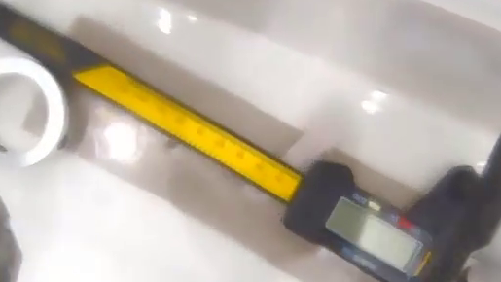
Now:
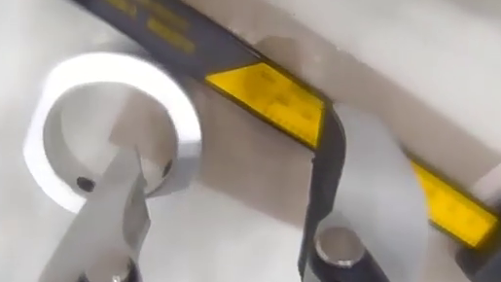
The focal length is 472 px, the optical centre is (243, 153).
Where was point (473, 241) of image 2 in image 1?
[286, 196]
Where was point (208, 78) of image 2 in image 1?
[74, 76]
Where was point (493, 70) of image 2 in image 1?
[278, 68]
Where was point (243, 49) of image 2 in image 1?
[98, 59]
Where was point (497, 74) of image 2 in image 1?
[282, 70]
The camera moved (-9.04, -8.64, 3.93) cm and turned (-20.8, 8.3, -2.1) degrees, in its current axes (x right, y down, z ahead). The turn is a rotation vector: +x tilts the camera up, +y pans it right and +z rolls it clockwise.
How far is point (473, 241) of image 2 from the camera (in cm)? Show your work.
In image 1: (286, 196)
Lens distortion: small
Without the rotation = (286, 196) rotated by (20.8, -8.3, 2.1) degrees = (219, 21)
Shift in x = 219 − 473 = -254 px
Pixels from centre = 219 − 243 = -24 px
Depth = (focal length × move right − pixels from centre × move ahead) / shift = (472 × (-9.04) − (-24) × 3.93) / (-254) = (-4266.88 − (-94.32)) / (-254) = -4172.56 / (-254) = 16.4 cm
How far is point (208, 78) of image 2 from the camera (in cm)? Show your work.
In image 1: (74, 76)
Lens distortion: small
Without the rotation = (74, 76) rotated by (20.8, -8.3, 2.1) degrees = (-34, -144)
Shift in x = -34 − 208 = -242 px
Pixels from centre = -34 − 243 = -277 px
Depth = (focal length × move right − pixels from centre × move ahead) / shift = (472 × (-9.04) − (-277) × 3.93) / (-242) = (-4266.88 − (-1088.61)) / (-242) = -3178.27 / (-242) = 13.1 cm
